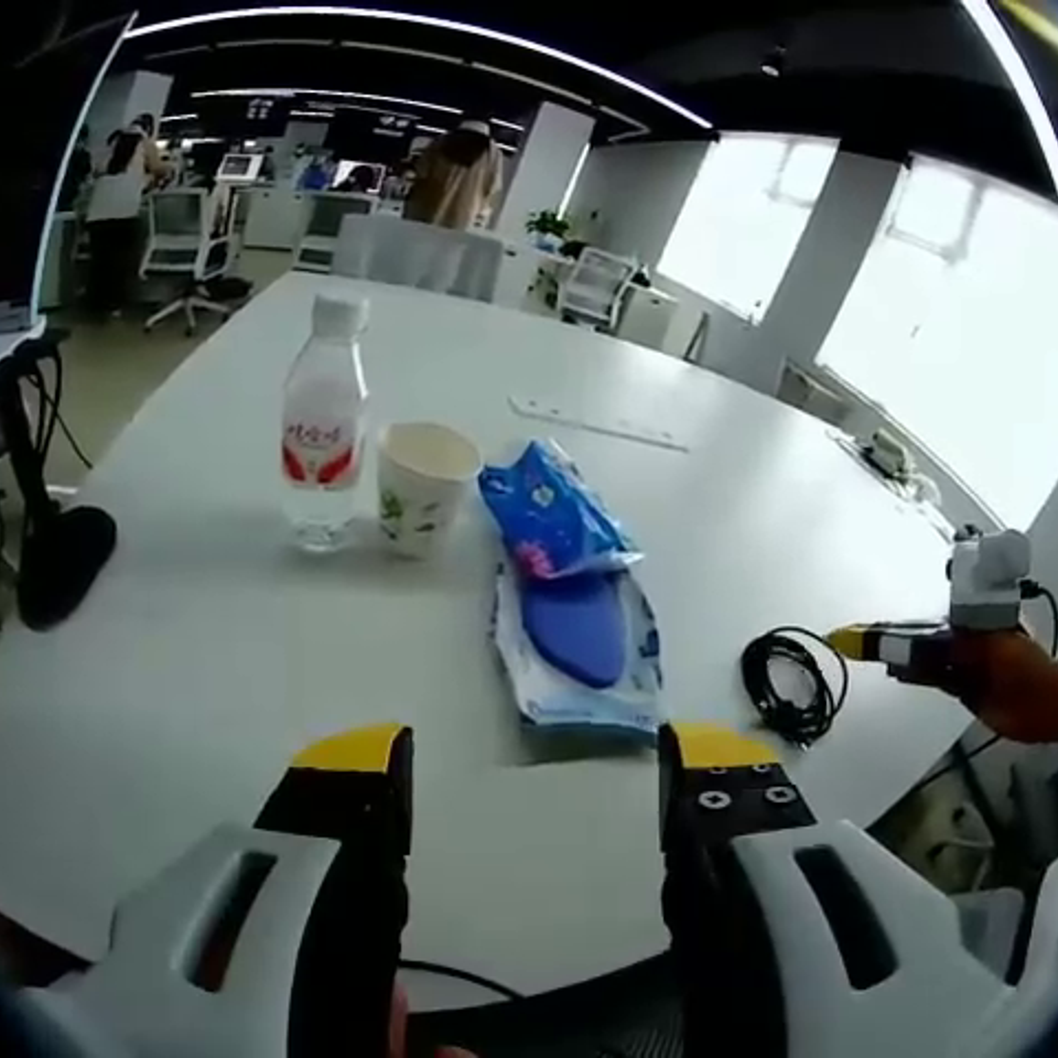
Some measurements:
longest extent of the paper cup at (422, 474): 0.092 metres
